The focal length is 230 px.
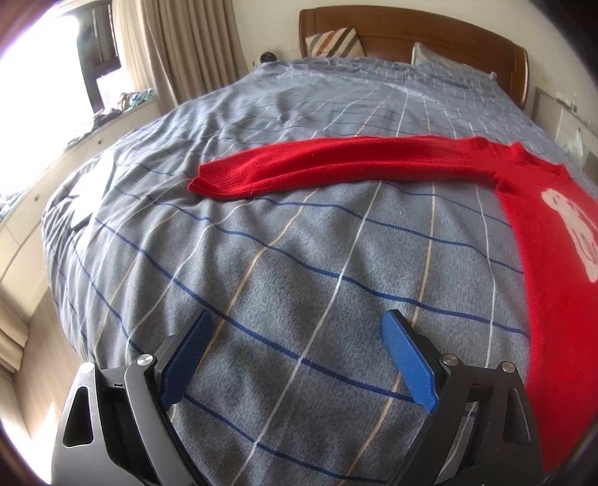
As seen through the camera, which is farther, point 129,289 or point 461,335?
point 129,289

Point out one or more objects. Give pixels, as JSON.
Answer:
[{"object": "red sweater", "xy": [552, 261]}]

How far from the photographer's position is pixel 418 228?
14.5cm

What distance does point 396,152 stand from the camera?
0.211m

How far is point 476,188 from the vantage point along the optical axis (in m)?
0.175

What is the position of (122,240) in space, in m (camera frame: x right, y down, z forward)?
(-0.151, -0.007, 0.158)

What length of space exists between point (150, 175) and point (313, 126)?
0.238 metres

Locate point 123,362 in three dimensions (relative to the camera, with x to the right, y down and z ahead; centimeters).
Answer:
(-10.9, 7.2, 10.1)

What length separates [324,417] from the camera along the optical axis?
86mm

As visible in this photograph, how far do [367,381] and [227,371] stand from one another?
0.227 ft

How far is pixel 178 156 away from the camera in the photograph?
28.4cm

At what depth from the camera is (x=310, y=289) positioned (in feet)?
0.410

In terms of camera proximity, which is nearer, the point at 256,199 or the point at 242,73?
the point at 256,199

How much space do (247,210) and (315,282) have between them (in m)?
0.088

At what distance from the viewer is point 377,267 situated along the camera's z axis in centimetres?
13.0

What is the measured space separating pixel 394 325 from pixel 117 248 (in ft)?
0.686

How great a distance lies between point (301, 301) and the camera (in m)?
0.120

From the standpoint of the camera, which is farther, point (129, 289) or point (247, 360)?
point (129, 289)
